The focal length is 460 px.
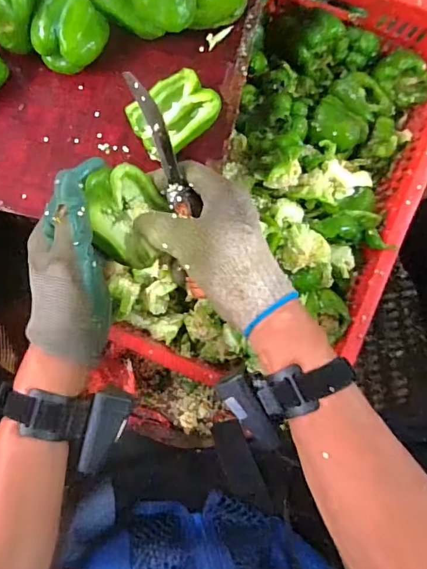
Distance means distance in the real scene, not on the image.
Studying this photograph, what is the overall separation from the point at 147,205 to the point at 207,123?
0.11m

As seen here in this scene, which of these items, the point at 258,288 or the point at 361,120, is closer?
the point at 258,288

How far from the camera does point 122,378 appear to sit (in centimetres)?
75.0

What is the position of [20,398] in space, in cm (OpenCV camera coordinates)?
(-15.6, 9.1, 35.3)

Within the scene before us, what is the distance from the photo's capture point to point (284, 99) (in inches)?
22.53

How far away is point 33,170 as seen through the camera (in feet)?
1.53

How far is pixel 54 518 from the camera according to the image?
368 mm

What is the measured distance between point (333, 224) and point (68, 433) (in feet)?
1.24

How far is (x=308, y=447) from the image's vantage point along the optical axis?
0.37 meters

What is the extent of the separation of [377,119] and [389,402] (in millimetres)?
472

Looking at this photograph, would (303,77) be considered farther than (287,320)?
Yes

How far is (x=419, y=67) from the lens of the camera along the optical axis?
0.61m

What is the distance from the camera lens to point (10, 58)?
458 millimetres

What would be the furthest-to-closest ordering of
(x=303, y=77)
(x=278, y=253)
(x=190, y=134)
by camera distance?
(x=303, y=77) > (x=278, y=253) > (x=190, y=134)

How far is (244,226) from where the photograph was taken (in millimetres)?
381

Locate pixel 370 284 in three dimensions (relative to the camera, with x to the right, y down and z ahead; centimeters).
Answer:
(17.4, -0.2, 57.7)

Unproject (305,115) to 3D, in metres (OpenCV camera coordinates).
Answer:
(0.108, -0.211, 0.591)

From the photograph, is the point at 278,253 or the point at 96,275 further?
the point at 278,253

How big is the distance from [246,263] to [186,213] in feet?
0.25

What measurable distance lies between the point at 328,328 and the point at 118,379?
35.2cm

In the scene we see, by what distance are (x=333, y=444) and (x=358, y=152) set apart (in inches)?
15.61

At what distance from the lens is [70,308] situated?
1.173ft

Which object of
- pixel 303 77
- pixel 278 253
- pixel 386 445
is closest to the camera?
pixel 386 445
